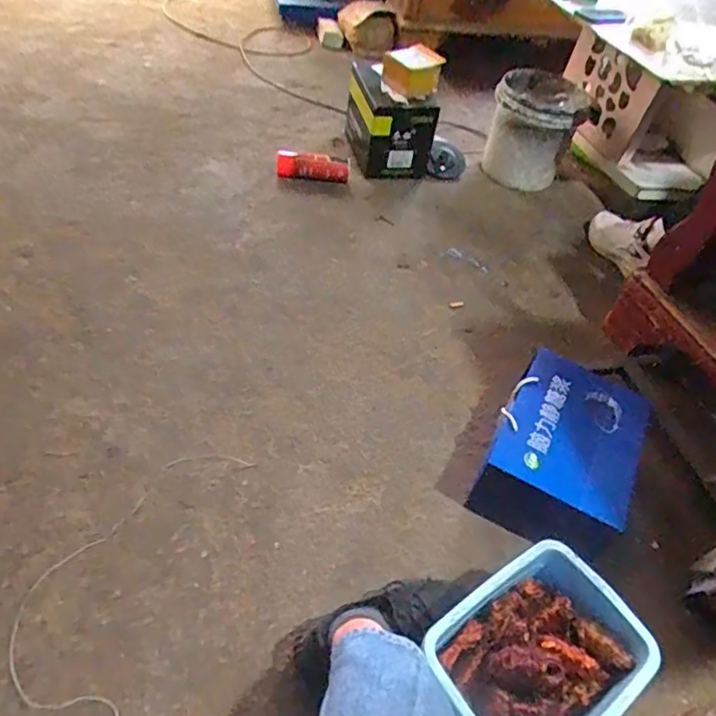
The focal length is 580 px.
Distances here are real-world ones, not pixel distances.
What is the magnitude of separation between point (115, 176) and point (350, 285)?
675 millimetres

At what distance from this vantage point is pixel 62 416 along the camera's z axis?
1.018 meters

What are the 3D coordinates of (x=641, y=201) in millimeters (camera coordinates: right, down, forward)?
(817, -451, 1680)

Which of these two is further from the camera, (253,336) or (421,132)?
(421,132)

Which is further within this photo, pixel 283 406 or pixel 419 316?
pixel 419 316

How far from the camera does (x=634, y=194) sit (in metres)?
1.691

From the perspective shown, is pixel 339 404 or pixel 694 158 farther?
pixel 694 158

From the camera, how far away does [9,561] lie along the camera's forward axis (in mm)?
838

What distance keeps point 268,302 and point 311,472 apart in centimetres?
44.1

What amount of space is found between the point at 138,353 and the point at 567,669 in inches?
35.10

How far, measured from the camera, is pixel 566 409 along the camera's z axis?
1.017 meters

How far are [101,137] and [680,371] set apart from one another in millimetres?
1571

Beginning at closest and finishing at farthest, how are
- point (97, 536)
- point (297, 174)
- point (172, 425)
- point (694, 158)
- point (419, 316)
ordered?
1. point (97, 536)
2. point (172, 425)
3. point (419, 316)
4. point (297, 174)
5. point (694, 158)

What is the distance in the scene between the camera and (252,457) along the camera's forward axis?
1.026m

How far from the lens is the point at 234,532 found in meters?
0.928

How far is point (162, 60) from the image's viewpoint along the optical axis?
2066 mm

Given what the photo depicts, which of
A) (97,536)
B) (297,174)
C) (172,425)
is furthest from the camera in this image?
(297,174)

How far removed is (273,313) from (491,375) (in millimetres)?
491

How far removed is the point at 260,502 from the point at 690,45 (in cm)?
151.2

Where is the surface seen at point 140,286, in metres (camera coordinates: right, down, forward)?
(-0.483, -0.159, 1.295)

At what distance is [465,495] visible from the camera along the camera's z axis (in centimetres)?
103.8

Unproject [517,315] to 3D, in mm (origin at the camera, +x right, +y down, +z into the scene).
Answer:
(376, -101, 1380)

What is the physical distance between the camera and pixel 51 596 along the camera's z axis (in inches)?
31.93
